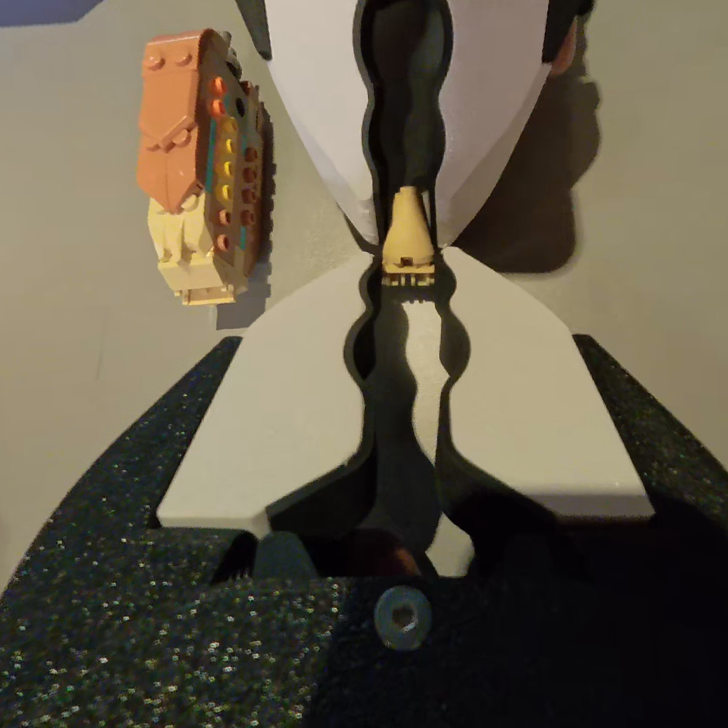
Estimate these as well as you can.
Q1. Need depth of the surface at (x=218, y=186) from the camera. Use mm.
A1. 139 millimetres

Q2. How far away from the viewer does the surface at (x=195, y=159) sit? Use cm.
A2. 12.7 centimetres

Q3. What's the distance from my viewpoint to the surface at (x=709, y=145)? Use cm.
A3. 13.9 centimetres

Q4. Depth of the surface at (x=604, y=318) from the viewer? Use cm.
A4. 14.0 centimetres

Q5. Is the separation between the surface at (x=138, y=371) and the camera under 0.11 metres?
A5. no

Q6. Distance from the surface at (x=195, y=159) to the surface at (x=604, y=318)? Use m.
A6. 0.127 metres

